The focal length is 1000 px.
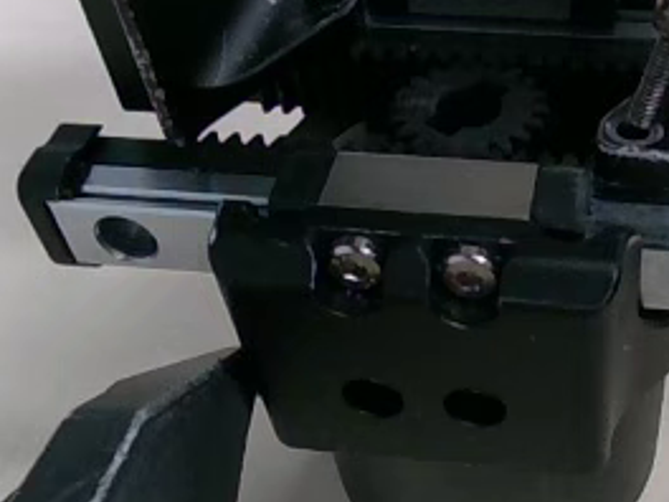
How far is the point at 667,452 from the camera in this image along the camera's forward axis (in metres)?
0.137

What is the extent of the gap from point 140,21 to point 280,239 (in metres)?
0.023

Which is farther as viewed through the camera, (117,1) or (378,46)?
(378,46)

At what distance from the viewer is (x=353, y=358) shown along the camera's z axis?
0.292 ft

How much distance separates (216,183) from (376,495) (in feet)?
0.160

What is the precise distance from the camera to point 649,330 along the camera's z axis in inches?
3.61

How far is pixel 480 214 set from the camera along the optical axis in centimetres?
8.5

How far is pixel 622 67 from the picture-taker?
0.336 ft

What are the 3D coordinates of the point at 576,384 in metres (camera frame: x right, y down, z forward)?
(0.021, 0.012, 0.085)

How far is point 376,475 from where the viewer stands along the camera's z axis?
4.80 inches

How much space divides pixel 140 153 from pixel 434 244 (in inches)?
1.37

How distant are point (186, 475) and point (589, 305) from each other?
0.035 m

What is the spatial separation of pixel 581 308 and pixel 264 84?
45mm

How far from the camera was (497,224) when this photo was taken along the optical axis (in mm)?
83

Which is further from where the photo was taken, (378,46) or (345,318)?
(378,46)

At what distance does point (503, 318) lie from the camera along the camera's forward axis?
0.082 meters

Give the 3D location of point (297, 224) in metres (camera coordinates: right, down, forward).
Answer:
(-0.003, -0.002, 0.088)

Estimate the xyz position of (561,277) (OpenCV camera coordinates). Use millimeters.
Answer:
(18, 2, 80)

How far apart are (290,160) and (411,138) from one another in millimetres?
15

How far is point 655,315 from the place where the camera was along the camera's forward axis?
3.60 inches
